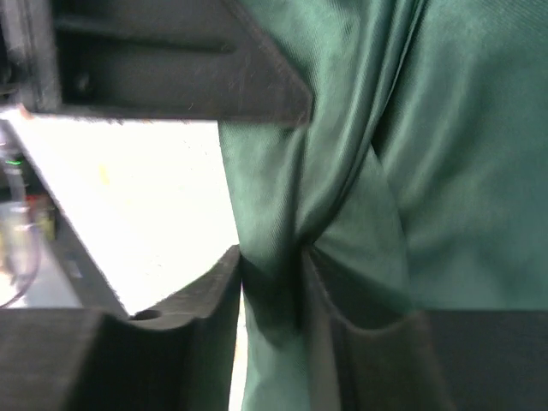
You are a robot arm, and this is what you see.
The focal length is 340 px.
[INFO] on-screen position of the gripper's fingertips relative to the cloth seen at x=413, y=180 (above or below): below
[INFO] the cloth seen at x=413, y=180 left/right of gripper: right
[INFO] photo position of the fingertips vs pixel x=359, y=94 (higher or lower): lower
